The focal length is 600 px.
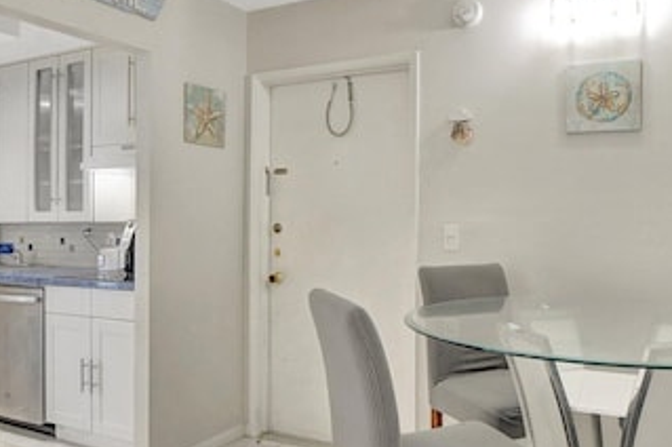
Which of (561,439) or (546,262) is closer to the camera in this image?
(561,439)

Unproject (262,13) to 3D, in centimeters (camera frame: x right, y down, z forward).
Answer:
(-42, -119, 347)

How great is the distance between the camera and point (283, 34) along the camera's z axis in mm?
3393

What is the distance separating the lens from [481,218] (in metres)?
2.84

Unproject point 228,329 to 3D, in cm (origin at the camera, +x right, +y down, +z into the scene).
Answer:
(-60, 59, 337)

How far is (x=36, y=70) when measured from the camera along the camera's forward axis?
4079 millimetres

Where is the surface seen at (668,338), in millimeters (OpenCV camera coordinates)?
(897, 309, 1606)

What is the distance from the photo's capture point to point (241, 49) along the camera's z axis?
3479 mm

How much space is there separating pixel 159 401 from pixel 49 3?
1819 mm

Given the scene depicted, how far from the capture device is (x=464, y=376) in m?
2.40

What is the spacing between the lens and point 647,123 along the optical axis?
252 centimetres

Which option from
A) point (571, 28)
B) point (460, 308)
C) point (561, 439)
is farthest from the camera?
point (571, 28)

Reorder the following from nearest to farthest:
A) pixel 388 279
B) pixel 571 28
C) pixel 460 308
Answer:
pixel 460 308 < pixel 571 28 < pixel 388 279

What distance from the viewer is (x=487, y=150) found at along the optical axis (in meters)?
2.83

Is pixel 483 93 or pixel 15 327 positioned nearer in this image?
pixel 483 93

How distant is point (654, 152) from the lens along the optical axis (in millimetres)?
2507

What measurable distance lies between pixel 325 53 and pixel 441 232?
1.16 metres

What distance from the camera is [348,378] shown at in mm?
1423

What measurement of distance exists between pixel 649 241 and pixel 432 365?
3.45 feet

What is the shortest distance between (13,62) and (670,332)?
13.9ft

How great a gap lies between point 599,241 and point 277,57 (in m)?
1.96

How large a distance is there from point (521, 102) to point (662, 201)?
0.74m

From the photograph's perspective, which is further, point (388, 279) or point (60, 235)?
point (60, 235)
